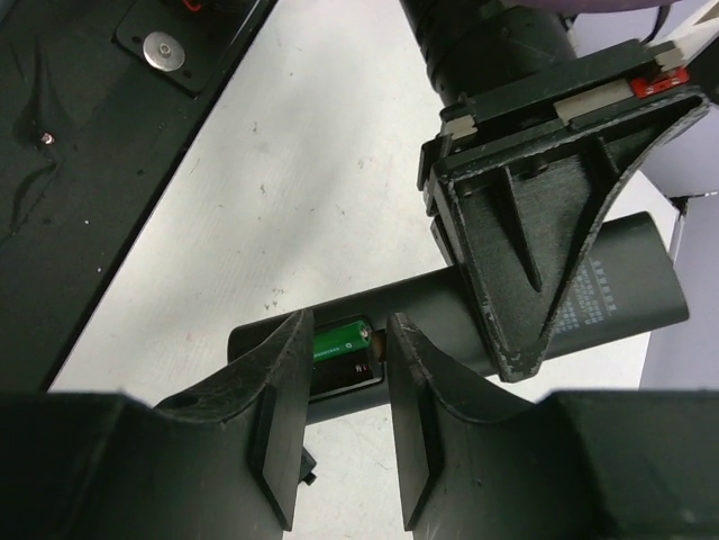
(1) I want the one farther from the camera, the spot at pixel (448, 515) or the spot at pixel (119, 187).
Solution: the spot at pixel (119, 187)
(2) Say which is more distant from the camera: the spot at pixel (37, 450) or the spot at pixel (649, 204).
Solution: the spot at pixel (649, 204)
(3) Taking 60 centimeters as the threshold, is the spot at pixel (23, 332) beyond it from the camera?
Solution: nope
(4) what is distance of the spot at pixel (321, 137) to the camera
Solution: approx. 41.1 centimeters
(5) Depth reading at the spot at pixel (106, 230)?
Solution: approx. 31.8 centimeters
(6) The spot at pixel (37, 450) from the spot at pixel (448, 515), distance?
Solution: approx. 5.6 centimeters
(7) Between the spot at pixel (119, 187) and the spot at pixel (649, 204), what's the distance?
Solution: approx. 75.7 centimeters
